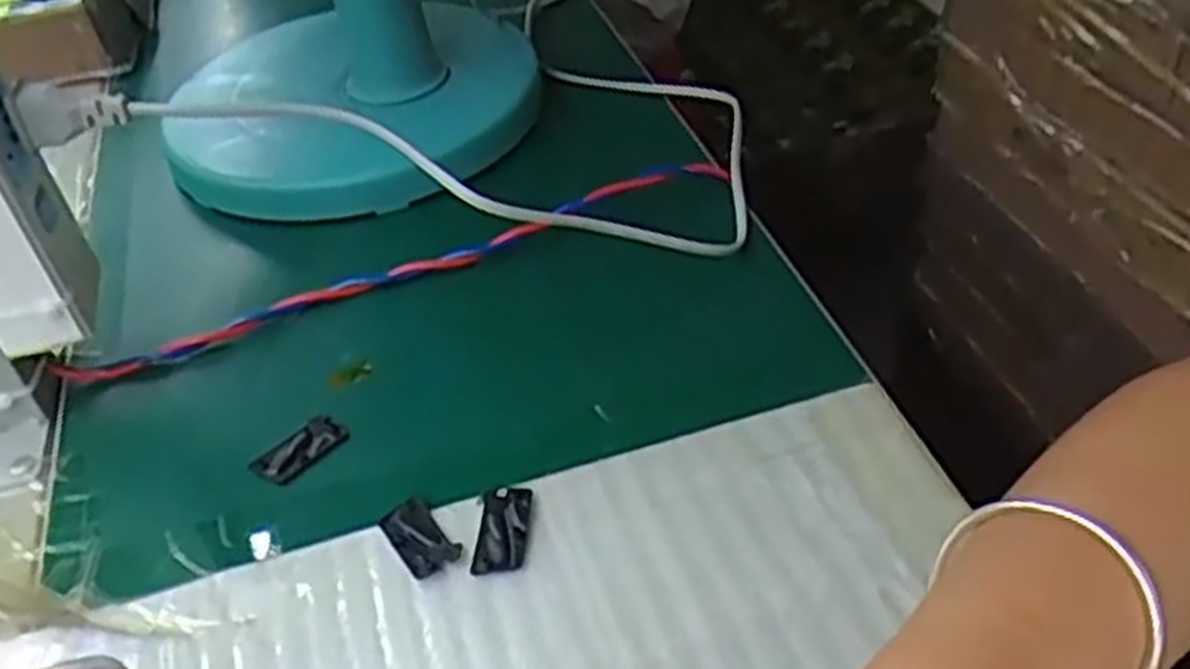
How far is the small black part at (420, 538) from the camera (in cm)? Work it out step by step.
Edge pixels: (397, 505), (442, 567)
Physical size ≈ 2.5 cm
Apparent size = √((442 - 397)² + (567 - 505)²) = 77 px
Focal length ≈ 1040 px
Distance from the camera = focal length · physical size / apparent size = 1040 · 2.5 / 77 = 33.8 cm
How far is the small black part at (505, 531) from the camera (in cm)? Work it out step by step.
Edge pixels: (509, 487), (496, 573)
Physical size ≈ 2.8 cm
Apparent size = √((509 - 496)² + (573 - 487)²) = 87 px
Distance from the camera = focal length · physical size / apparent size = 1040 · 2.8 / 87 = 33.5 cm
